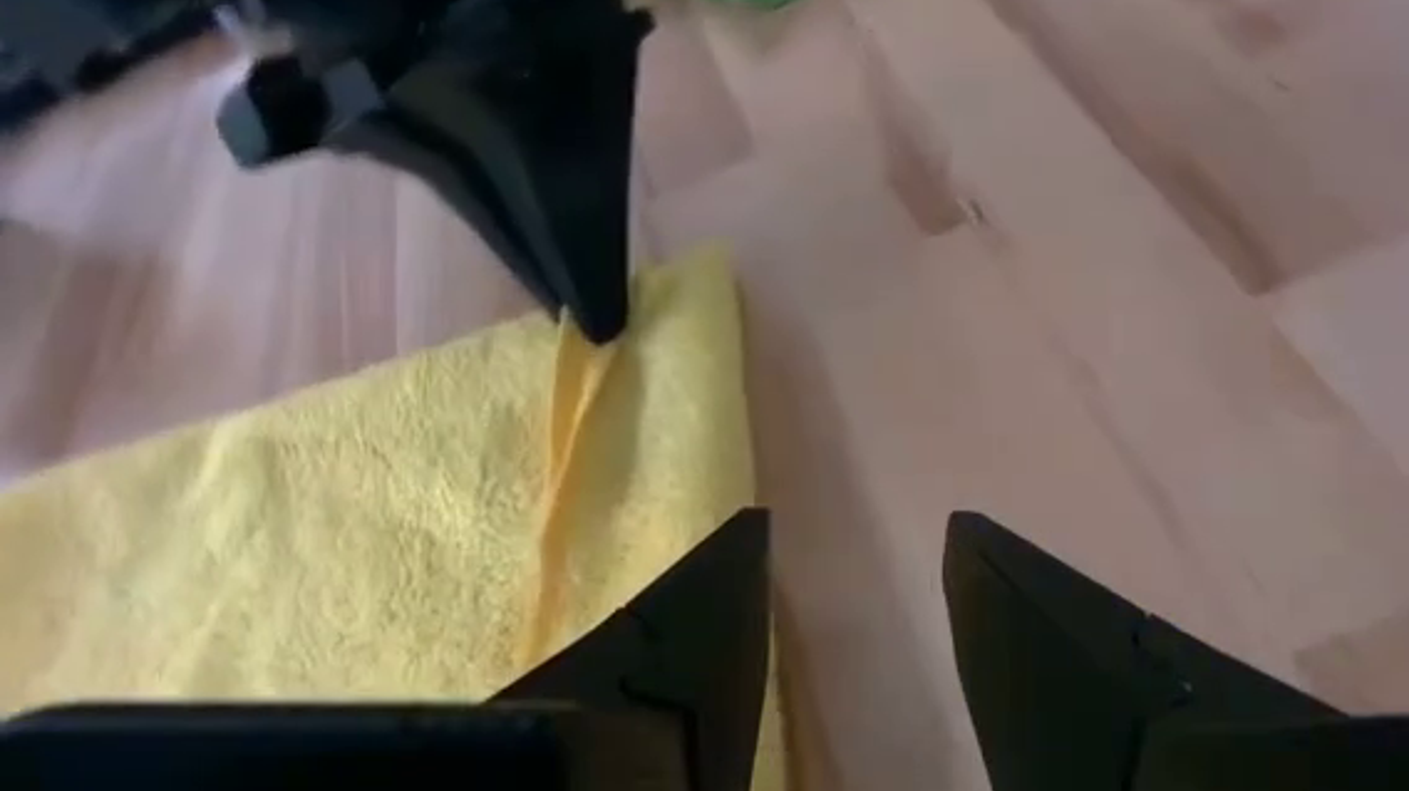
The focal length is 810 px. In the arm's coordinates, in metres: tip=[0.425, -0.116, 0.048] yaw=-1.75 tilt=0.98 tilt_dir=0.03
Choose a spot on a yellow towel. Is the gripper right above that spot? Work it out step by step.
Yellow towel: at (365, 541)
Spot straight below the gripper: (936, 666)
Error right in the image ≈ -0.143 m
Error up in the image ≈ 0.042 m
Image right, in the arm's axes = (cos(yaw), sin(yaw)) = (cos(-1.75), sin(-1.75)) = (-0.178, -0.984)
Image up, in the arm's axes = (-sin(yaw), cos(yaw)) = (0.984, -0.178)
Move = error right × image right + error up × image up = -0.143 × (-0.178, -0.984) + 0.042 × (0.984, -0.178) = (0.067, 0.133) m
New position = tip + move = (0.425, -0.116) + (0.067, 0.133) = (0.492, 0.017) m
Distance to move = √(0.067² + 0.133²) = 0.149 m
Lined up (within 0.02 m)? 0.149 ≥ 0.02, so no
